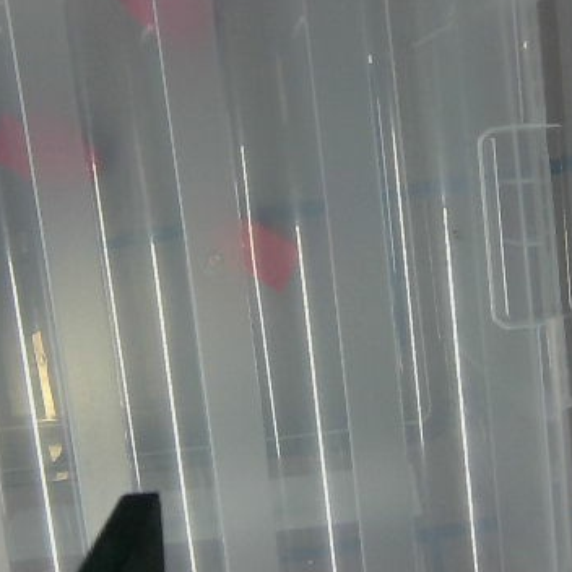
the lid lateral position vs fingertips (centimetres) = left 13.0
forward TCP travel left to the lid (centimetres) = 21.6
